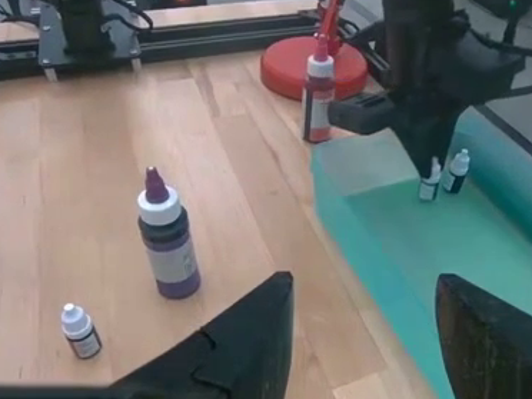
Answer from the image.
For an arm entering from the left edge of the camera's view, which of the purple bottle at 163,215 or the small whitish bottle at 82,333 is first in line?
the small whitish bottle
Project the centers of the small whitish bottle at 82,333 and the purple bottle at 163,215 onto the image's horizontal axis. Which end of the resulting interval, right or left, comes from the small whitish bottle at 82,333?
left
Panning which way, right or left, would be sensible if you want the translucent teal tray at 511,233 centred in the shot?
right
